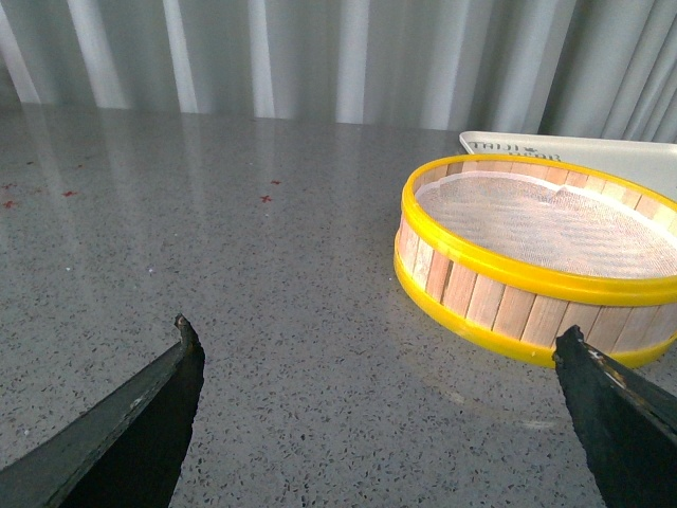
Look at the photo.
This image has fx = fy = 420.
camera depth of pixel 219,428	213 mm
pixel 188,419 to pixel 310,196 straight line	394 mm
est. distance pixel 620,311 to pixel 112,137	668 mm
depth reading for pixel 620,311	237 mm
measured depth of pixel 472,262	254 mm
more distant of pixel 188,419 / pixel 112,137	pixel 112,137
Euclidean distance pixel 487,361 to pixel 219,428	163 mm
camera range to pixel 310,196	471 mm
